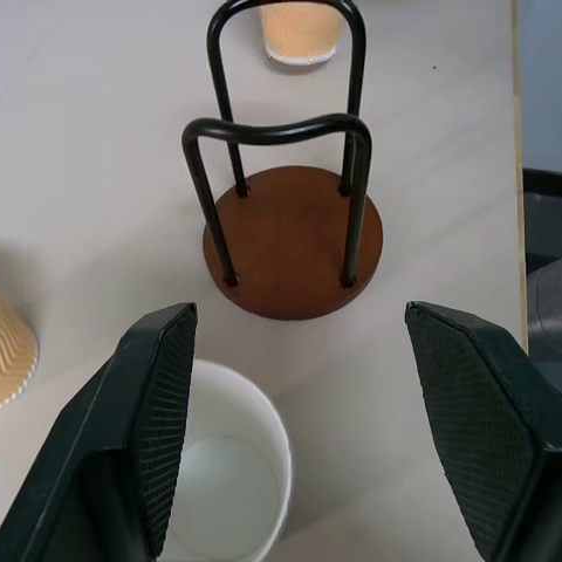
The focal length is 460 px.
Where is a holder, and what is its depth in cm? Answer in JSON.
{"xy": [302, 228], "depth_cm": 27.2}
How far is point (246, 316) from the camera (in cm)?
26.0
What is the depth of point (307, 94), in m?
0.335
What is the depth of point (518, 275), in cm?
25.2
